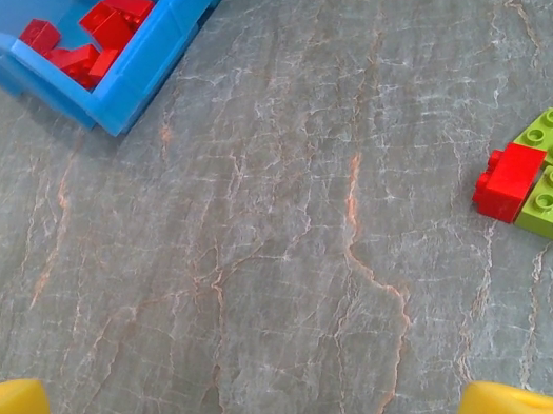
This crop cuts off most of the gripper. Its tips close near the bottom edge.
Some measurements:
end effector lateral offset to the red brick:
Right: 13.6cm
the red brick camera range:
22.0cm
